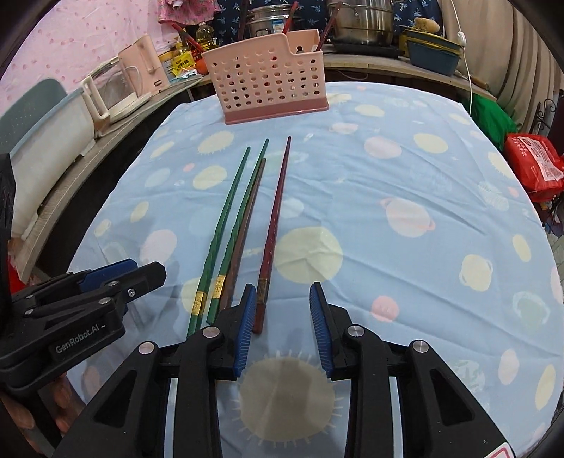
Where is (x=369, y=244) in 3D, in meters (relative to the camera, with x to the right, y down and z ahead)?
(0.067, 0.006, 0.162)

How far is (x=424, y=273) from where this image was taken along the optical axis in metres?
0.138

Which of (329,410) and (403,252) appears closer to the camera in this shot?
(329,410)

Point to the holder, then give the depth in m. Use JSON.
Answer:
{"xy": [269, 91], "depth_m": 0.296}

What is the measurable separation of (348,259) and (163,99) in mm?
637

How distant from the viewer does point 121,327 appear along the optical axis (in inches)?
3.06

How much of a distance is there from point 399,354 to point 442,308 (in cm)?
9.0

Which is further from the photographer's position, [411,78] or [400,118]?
[411,78]

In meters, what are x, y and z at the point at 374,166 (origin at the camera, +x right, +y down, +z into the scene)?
(0.098, -0.076, 0.213)

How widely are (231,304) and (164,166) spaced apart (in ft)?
0.882

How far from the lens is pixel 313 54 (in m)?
0.240

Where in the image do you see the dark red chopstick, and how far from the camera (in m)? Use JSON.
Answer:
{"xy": [273, 232], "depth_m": 0.183}

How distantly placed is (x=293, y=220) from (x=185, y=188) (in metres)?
0.153

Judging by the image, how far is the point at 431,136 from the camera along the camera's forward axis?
0.235 m

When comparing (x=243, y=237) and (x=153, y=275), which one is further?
(x=243, y=237)

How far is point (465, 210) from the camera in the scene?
0.524ft

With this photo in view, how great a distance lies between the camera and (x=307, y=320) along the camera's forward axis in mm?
138

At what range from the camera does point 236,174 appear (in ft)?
0.798

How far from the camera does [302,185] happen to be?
0.213m
